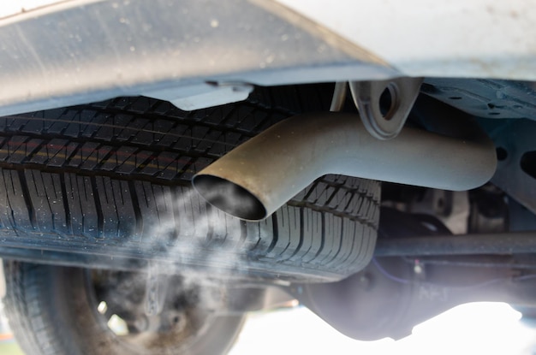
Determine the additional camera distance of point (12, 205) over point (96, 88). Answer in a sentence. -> Point (12, 205) is more remote from the camera than point (96, 88) by 270 millimeters.
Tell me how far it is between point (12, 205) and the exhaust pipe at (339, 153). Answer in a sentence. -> The distance of point (12, 205) from the exhaust pipe at (339, 153) is about 446 millimeters.
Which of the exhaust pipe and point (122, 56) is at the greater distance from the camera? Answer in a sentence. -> When the exhaust pipe and point (122, 56) are compared by camera distance, the farther is the exhaust pipe.
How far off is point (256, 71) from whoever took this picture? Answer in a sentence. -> The camera is separated from point (256, 71) by 852 millimeters.
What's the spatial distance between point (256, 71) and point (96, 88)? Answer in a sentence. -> The Euclidean distance from point (256, 71) to point (96, 88) measures 177 millimeters.
